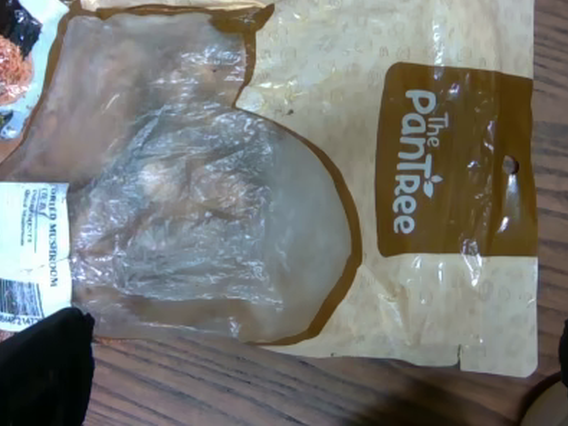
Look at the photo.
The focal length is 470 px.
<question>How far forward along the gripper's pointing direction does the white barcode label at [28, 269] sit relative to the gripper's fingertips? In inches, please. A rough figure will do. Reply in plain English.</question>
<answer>In the gripper's forward direction, the gap from the tips to the white barcode label at [28, 269] measures 2 inches.</answer>
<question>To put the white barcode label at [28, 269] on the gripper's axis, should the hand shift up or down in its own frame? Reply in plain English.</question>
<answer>For pointing at the white barcode label at [28, 269], the required vertical shift in the gripper's frame is down.</answer>
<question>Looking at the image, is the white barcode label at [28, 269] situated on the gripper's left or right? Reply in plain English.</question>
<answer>To reach the white barcode label at [28, 269], the hand has to go left.</answer>
